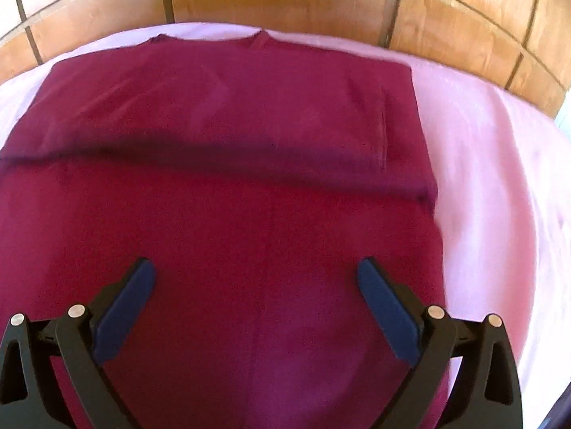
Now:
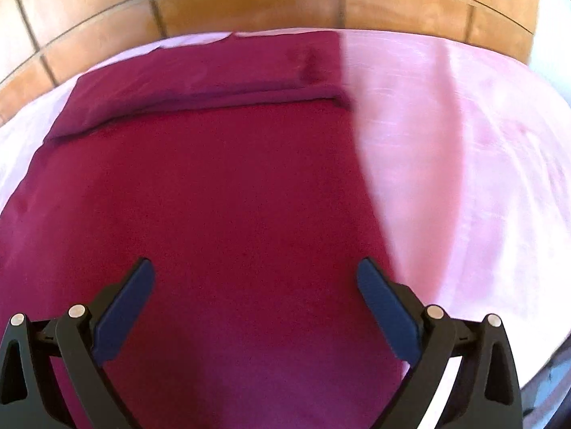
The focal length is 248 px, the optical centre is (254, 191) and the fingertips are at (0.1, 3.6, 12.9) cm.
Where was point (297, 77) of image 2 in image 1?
[377, 150]
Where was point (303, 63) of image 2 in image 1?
[381, 124]
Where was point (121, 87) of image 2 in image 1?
[93, 99]
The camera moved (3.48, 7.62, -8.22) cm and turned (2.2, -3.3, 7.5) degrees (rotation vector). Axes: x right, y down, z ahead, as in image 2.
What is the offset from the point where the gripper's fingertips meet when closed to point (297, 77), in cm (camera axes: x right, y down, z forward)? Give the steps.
Same point in image 1: (377, 150)
Lens distortion: significant, but it mostly cancels in the depth
Without the rotation = (377, 150) rotated by (-2.2, 3.3, -7.5) degrees = (388, 142)
Parallax in x = 388 - 297 = 91 px
Pixels from centre = 388 - 254 = 134 px
Depth = (focal length * move right - pixels from centre * move ahead) / parallax = (248 * 3.48 - 134 * (-8.22)) / 91 = (863.04 - (-1101.48)) / 91 = 1964.52 / 91 = 21.6 cm
Right of the camera ≈ 4.0 cm
Down from the camera ≈ -10.7 cm
Offset = (right, down, depth) - fingertips = (4.0, -10.7, 21.6) - (0.1, 3.6, 12.9) = (3.9, -14.3, 8.7) cm
Between the fingers? no
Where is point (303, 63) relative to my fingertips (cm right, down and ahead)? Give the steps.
Same point in image 1: (381, 124)
Lens distortion: significant, but it mostly cancels in the depth
Without the rotation = (381, 124) rotated by (-2.2, 3.3, -7.5) degrees = (388, 115)
Parallax in x = 388 - 303 = 85 px
Pixels from centre = 388 - 254 = 134 px
Depth = (focal length * move right - pixels from centre * move ahead) / parallax = (248 * 3.48 - 134 * (-8.22)) / 85 = (863.04 - (-1101.48)) / 85 = 1964.52 / 85 = 23.1 cm
Right of the camera ≈ 5.1 cm
Down from the camera ≈ -13.3 cm
Offset = (right, down, depth) - fingertips = (5.1, -13.3, 23.1) - (0.1, 3.6, 12.9) = (5.0, -16.9, 10.2) cm
Between the fingers? no
